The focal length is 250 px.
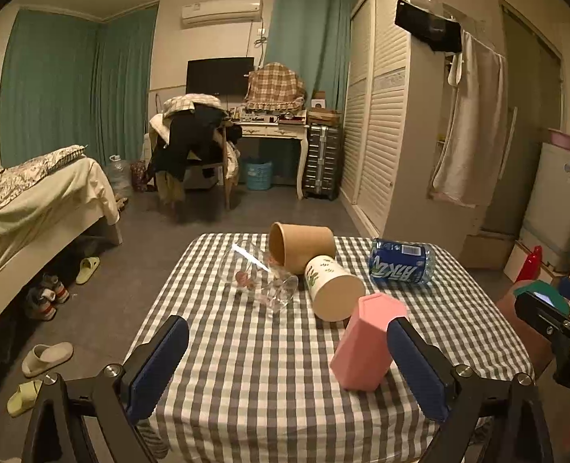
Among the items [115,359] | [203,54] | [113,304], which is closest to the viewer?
[115,359]

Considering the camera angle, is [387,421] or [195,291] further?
[195,291]

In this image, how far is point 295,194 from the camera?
2.448 m

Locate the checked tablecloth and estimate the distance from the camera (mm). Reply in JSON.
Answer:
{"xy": [264, 376], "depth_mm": 230}

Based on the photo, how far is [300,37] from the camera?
6.642 feet

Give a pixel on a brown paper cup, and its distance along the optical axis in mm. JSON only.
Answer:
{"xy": [301, 247], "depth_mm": 361}

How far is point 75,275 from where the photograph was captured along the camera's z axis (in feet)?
3.406

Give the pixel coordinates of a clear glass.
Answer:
[256, 279]

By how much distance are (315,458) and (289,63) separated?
2.808 m

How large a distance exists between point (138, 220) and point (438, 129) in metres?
2.110

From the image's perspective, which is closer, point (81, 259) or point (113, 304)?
point (113, 304)

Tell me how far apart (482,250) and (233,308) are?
1.745 m

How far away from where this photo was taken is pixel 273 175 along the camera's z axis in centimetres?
263.4

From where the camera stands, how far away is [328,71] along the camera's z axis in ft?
7.186

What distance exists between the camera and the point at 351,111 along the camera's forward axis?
2.096 metres

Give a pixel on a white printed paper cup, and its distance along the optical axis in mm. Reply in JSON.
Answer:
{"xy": [331, 291], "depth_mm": 293}

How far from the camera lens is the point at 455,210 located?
118.0cm

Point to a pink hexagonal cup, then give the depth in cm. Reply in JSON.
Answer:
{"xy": [363, 342], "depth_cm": 19.3}

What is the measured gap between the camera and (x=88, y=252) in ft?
3.984

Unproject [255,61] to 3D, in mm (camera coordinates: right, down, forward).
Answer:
(-317, -1795, 2166)

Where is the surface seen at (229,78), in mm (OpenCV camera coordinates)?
(-579, -1604, 2212)

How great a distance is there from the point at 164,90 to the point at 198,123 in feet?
5.291

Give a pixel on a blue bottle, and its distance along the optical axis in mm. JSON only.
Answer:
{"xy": [402, 263], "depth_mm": 363}
